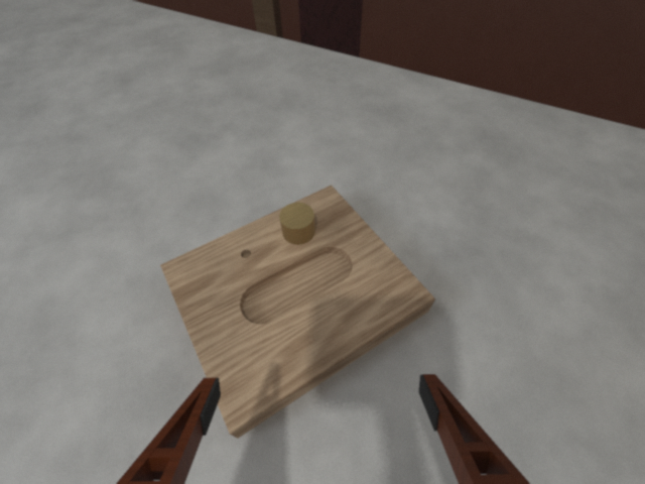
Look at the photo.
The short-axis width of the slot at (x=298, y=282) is 1.3 in.
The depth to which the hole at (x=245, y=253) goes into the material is 0.2 in.
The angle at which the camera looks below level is 54 degrees.
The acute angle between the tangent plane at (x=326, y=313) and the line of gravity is 90 degrees.
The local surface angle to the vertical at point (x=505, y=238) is 90 degrees.
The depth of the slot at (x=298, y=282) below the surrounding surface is 0.3 in.
